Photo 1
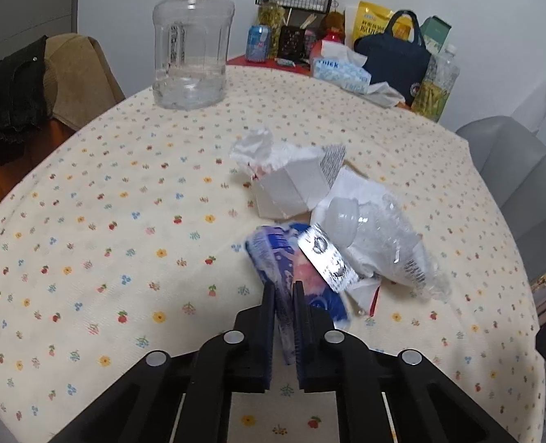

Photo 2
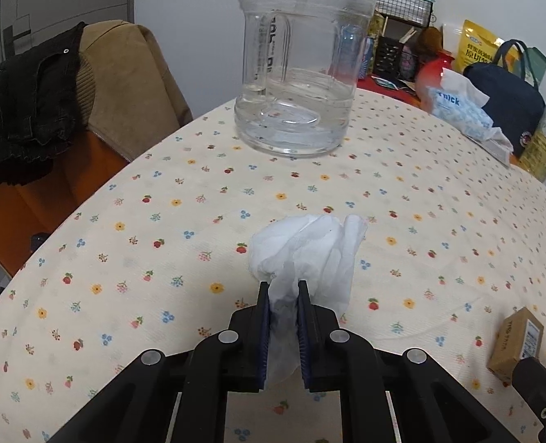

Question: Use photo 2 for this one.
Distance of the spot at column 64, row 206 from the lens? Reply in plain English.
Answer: The range from the camera to the spot at column 64, row 206 is 0.372 meters.

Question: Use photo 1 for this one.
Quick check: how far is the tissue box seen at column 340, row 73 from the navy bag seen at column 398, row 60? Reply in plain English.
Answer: The vector from the tissue box seen at column 340, row 73 to the navy bag seen at column 398, row 60 has a length of 0.209 meters.

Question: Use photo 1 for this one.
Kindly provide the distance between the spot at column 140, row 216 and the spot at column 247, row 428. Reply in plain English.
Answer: The spot at column 140, row 216 and the spot at column 247, row 428 are 0.172 meters apart.

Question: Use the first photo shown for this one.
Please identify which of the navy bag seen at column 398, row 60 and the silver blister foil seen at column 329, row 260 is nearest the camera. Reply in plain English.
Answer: Looking at the navy bag seen at column 398, row 60 and the silver blister foil seen at column 329, row 260, what sits nearer the lens is the silver blister foil.

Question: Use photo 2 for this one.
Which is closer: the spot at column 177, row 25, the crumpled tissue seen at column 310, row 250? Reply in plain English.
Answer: Out of the spot at column 177, row 25 and the crumpled tissue seen at column 310, row 250, closest to the camera is the crumpled tissue seen at column 310, row 250.

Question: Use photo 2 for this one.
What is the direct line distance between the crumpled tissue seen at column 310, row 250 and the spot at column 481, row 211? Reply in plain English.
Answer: The spot at column 481, row 211 lies at a distance from the crumpled tissue seen at column 310, row 250 of about 0.224 meters.

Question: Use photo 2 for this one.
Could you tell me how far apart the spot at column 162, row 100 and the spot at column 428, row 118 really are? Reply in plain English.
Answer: The direct distance between the spot at column 162, row 100 and the spot at column 428, row 118 works out to 0.447 meters.

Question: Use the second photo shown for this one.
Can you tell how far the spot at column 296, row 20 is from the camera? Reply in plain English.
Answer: The spot at column 296, row 20 sits 0.145 meters from the camera.

